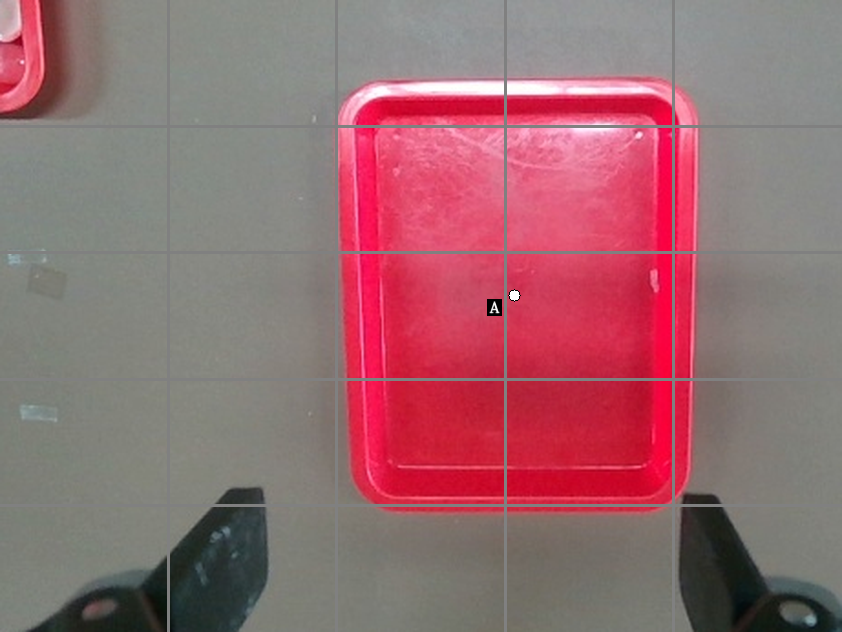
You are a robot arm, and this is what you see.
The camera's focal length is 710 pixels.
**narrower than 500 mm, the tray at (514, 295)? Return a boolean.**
true

